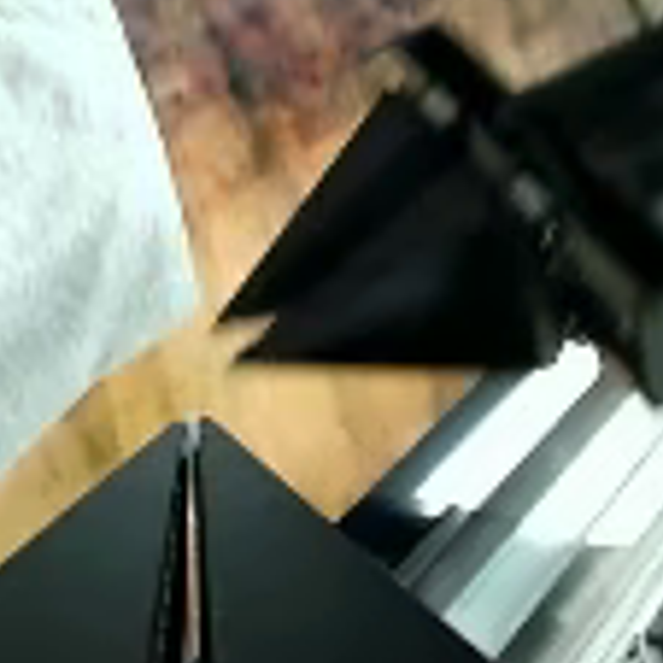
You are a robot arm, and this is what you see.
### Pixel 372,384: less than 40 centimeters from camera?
no

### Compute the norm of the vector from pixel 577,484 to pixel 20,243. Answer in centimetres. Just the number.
39.4

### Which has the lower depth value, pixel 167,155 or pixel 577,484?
pixel 167,155

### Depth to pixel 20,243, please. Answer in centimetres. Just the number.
48.9

